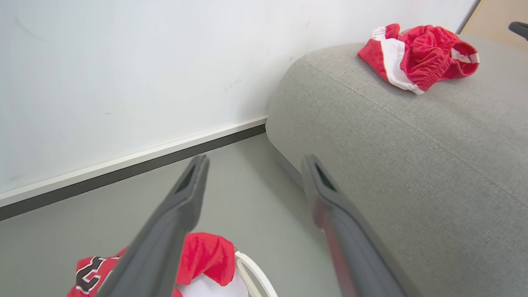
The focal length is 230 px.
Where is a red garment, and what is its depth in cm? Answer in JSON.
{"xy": [418, 57], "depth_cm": 36.4}
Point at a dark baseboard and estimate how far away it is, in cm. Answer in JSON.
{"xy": [169, 159], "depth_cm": 62.5}
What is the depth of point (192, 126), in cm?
60.8
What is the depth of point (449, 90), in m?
0.38
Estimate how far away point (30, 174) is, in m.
0.44
